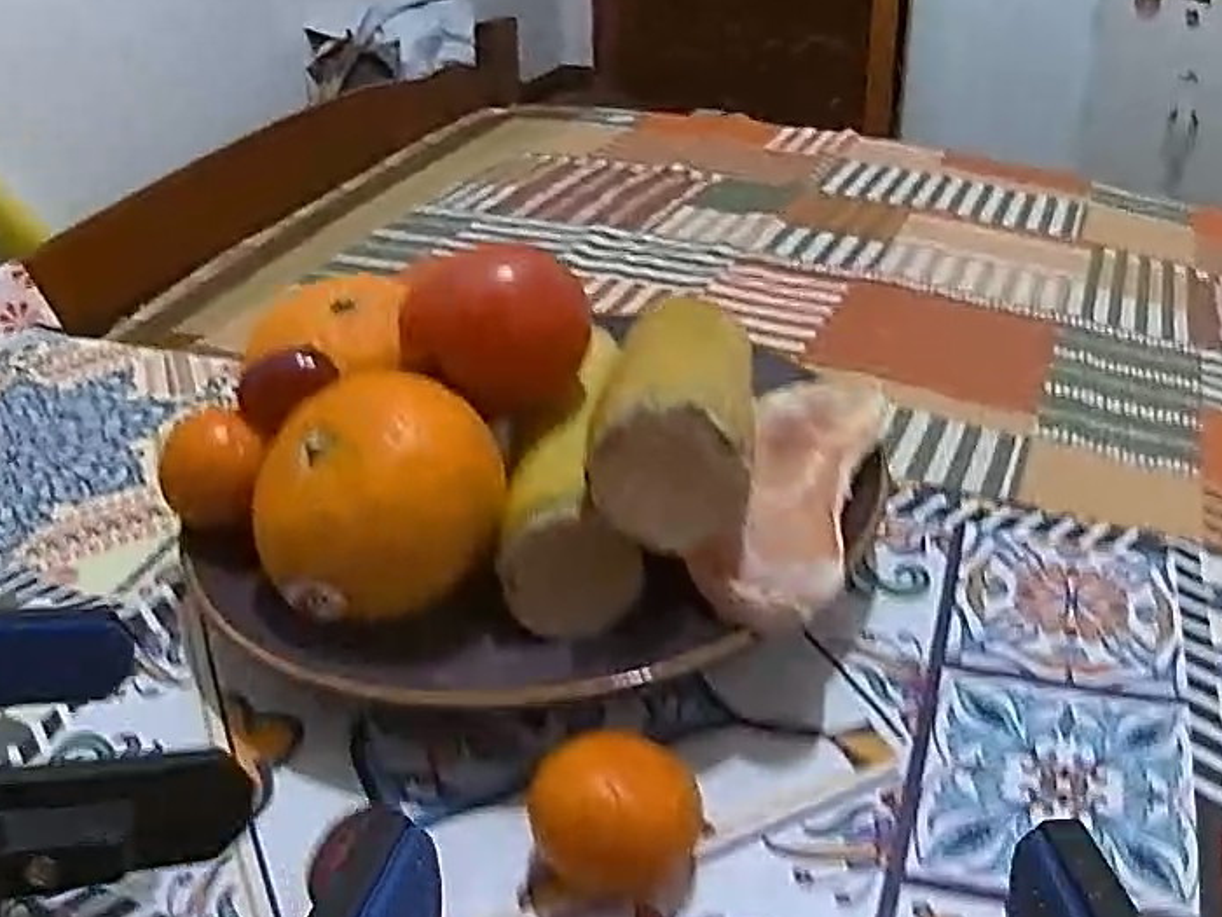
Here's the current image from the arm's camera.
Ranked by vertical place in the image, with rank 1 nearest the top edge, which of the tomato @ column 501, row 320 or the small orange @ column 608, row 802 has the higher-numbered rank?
the small orange

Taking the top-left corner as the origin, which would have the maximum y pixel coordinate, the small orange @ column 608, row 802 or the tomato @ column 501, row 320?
the small orange

